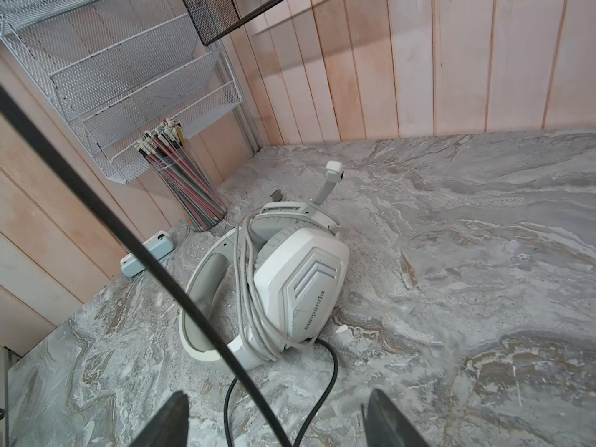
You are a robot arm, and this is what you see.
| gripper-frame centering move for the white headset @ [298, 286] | Right by 2.2cm, down by 4.9cm |
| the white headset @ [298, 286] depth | 23.8cm |
